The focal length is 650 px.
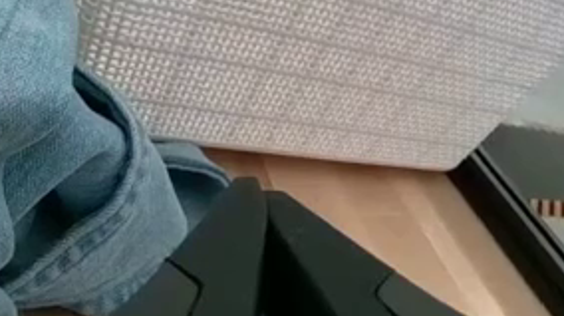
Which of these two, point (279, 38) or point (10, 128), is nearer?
point (10, 128)

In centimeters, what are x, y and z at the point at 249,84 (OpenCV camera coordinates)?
(-1.6, -3.4, 29.6)

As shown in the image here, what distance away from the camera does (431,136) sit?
0.377m

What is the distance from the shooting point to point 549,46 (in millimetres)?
350

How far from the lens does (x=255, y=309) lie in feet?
0.224

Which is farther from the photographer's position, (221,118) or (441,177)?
(441,177)

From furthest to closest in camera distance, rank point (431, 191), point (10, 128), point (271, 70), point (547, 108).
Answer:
point (547, 108) → point (431, 191) → point (271, 70) → point (10, 128)

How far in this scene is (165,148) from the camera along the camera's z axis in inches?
11.41

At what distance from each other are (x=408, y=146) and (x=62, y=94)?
25.4cm

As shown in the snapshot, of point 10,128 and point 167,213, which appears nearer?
point 10,128

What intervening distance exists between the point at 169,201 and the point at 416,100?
176 mm

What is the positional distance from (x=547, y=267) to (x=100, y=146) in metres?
0.286

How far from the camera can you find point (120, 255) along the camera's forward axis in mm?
198

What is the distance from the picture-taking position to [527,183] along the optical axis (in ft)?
8.150

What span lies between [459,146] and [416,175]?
3.4 centimetres

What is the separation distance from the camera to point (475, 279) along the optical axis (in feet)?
1.170

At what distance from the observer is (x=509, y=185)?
16.11 inches

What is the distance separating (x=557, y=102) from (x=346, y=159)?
10.482 feet

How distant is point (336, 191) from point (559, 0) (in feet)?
0.474

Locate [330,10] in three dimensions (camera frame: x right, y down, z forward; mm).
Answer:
(20, -63, 279)

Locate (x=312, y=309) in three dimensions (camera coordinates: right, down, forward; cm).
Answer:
(0.3, 1.7, 7.3)

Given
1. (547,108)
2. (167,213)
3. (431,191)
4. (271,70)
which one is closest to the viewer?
(167,213)

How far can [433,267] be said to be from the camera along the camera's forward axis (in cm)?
34.9
